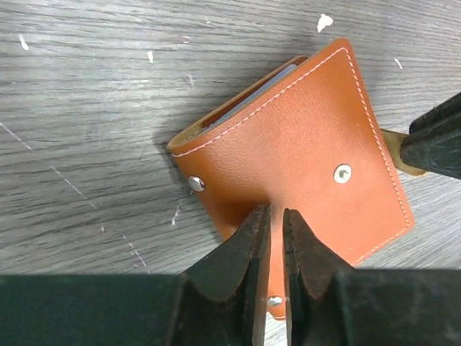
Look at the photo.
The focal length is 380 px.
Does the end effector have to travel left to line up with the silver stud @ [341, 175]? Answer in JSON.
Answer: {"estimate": false}
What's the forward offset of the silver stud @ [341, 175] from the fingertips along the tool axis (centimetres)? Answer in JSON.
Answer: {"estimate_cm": 2.3}
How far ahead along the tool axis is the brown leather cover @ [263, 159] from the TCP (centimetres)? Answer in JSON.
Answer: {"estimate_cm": 1.3}
